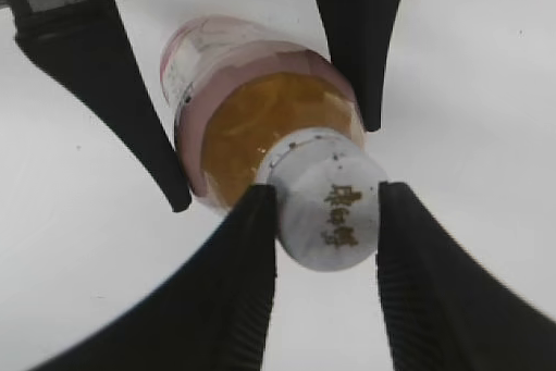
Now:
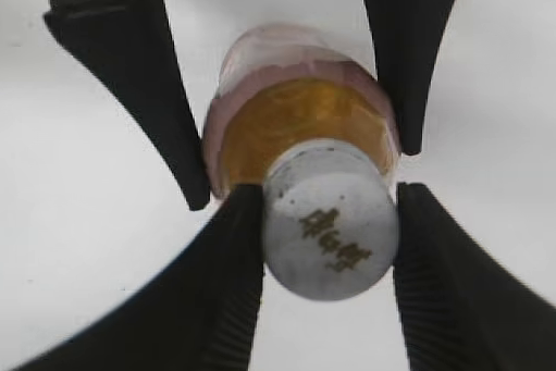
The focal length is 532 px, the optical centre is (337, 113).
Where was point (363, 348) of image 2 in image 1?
hidden
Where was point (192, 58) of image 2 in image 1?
hidden
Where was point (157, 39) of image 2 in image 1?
moved
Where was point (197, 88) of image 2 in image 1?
hidden
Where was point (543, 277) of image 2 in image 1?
hidden
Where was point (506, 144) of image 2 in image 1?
[395, 161]
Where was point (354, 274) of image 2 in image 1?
moved
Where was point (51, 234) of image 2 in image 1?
out of view
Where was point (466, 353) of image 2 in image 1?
on the gripper
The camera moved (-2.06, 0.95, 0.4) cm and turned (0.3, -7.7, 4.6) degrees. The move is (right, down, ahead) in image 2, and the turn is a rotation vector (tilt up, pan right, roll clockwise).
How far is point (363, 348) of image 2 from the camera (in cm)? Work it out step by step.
Match in image 1: hidden, so can't triangulate
Depth: about 37.2 cm
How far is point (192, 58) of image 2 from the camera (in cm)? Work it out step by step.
Match in image 1: hidden, so can't triangulate
Depth: about 31.2 cm
